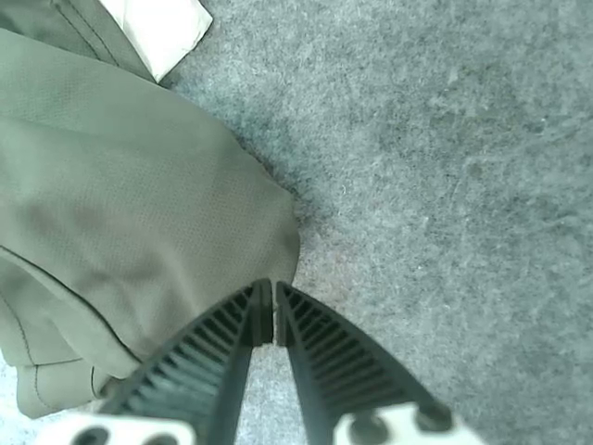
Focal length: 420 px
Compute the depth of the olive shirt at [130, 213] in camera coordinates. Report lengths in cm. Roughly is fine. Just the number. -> 14
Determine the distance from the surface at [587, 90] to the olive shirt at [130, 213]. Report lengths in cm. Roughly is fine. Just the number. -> 19
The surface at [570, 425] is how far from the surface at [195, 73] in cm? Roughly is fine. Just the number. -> 25
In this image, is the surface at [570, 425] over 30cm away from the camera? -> no
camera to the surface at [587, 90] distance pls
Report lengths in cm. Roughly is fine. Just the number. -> 18
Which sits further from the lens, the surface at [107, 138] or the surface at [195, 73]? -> surface at [195, 73]
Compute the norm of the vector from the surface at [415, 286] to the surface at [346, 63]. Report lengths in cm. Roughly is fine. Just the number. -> 11
